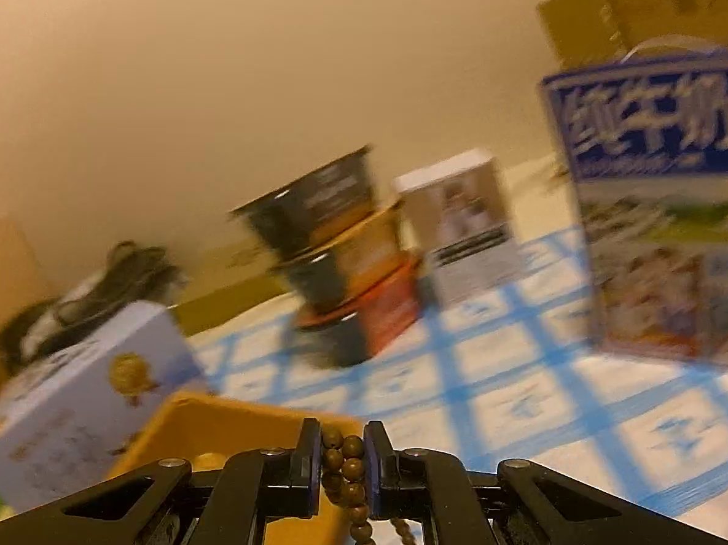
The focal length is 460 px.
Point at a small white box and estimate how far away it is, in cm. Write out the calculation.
Position in the image: (457, 213)
Endpoints: (440, 162), (488, 288)
Size in the image = √((488 − 440)² + (288 − 162)²) = 135 px
Actual size ≈ 18.9 cm
Depth = focal length × actual size ÷ size in the image = 460 × 18.9 ÷ 135 = 64.4 cm
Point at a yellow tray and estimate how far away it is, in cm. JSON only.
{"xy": [204, 429], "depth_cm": 46.6}
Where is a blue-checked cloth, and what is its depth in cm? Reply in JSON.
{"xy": [494, 377], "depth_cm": 47.2}
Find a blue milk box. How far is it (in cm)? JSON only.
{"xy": [688, 153], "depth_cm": 25.9}
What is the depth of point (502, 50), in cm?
98.3
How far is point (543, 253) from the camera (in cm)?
67.1
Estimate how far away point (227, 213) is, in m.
1.215
